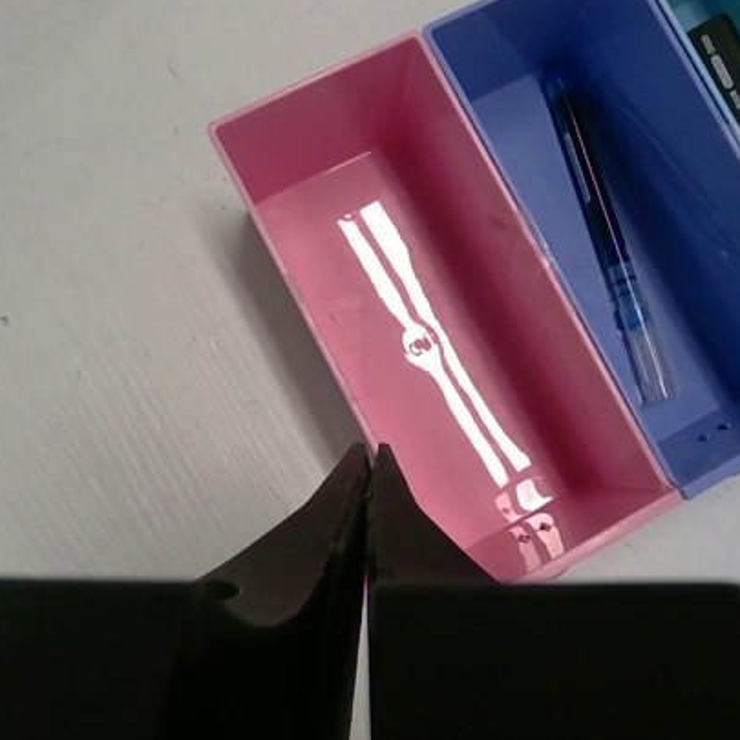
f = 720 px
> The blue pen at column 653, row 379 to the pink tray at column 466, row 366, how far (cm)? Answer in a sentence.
As the crow flies, the blue pen at column 653, row 379 to the pink tray at column 466, row 366 is 7.4cm.
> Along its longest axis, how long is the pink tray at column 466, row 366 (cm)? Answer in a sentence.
Taking its longest dimension, the pink tray at column 466, row 366 measures about 16.7cm.
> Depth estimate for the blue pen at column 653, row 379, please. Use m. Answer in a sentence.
From the lens, the blue pen at column 653, row 379 is about 0.281m away.
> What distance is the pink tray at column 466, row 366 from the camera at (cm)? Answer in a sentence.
The z-distance from the camera to the pink tray at column 466, row 366 is 28.2cm.
